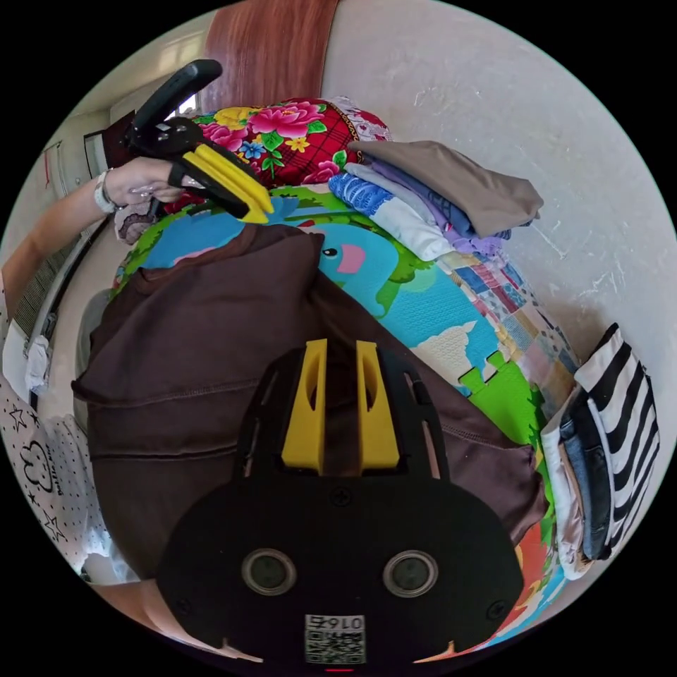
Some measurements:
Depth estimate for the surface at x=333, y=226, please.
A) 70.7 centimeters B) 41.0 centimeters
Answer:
B
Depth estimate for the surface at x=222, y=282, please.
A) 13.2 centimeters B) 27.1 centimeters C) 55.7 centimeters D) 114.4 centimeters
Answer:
B
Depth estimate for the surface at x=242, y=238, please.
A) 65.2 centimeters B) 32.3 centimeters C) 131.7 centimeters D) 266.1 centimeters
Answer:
B
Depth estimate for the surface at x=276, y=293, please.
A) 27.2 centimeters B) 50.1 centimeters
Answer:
A
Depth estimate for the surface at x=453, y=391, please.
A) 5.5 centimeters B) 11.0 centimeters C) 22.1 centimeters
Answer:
C
